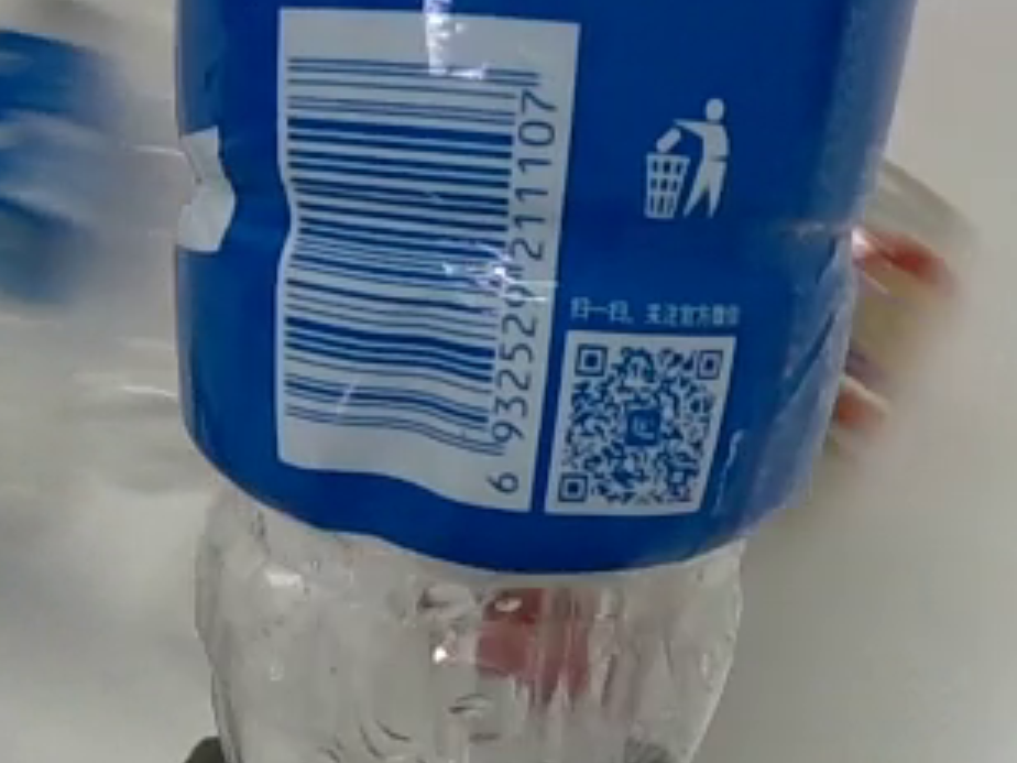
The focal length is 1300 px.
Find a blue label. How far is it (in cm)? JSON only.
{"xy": [543, 41], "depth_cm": 8.3}
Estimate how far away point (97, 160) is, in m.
0.424
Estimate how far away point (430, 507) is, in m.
0.094
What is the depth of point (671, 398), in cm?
9.1
